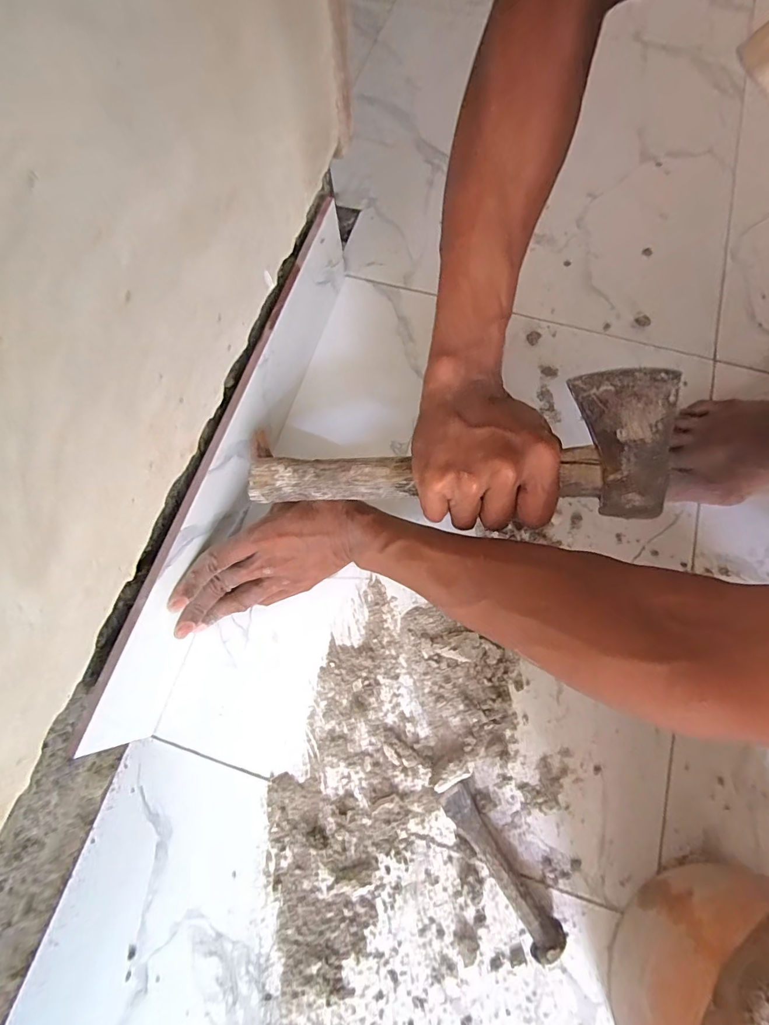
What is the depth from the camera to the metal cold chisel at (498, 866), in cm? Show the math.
Edges: (450, 783), (557, 959)
Real size parallel to the image plane ≈ 15.1 cm
Size in pixels = √((557 - 450)² + (959 - 783)²) = 206 px
Focal length ≈ 450 px
Distance from the camera = focal length × real size / size in pixels = 450 × 15.1 / 206 = 33.0 cm
